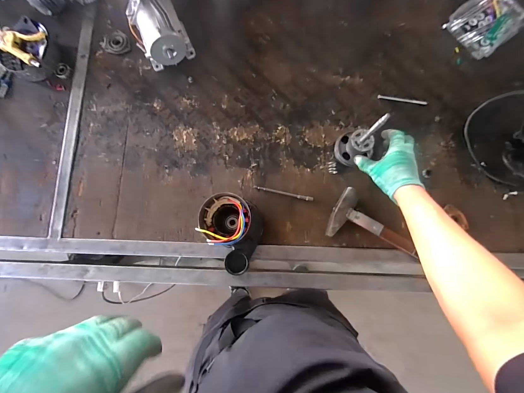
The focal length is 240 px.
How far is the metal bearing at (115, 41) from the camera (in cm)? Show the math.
Edge pixels: (100, 43), (130, 43)
Real size across the line of sight ≈ 8.5 cm
Size in pixels = 130 − 100 = 30 px
Depth = focal length × real size ÷ size in pixels = 240 × 8.5 ÷ 30 = 68.0 cm
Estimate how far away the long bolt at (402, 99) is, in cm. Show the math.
Edge pixels: (377, 96), (427, 103)
Real size across the line of sight ≈ 13.4 cm
Size in pixels = √((427 − 377)² + (103 − 96)²) = 50 px
Depth = focal length × real size ÷ size in pixels = 240 × 13.4 ÷ 50 = 64.3 cm
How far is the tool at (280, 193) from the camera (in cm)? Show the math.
Edge pixels: (253, 187), (313, 199)
Real size across the line of sight ≈ 15.3 cm
Size in pixels = √((313 − 253)² + (199 − 187)²) = 61 px
Depth = focal length × real size ÷ size in pixels = 240 × 15.3 ÷ 61 = 60.2 cm
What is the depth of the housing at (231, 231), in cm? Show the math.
Edge pixels: (201, 205), (248, 267)
Real size across the line of sight ≈ 16.1 cm
Size in pixels = √((248 − 201)² + (267 − 205)²) = 78 px
Depth = focal length × real size ÷ size in pixels = 240 × 16.1 ÷ 78 = 49.5 cm
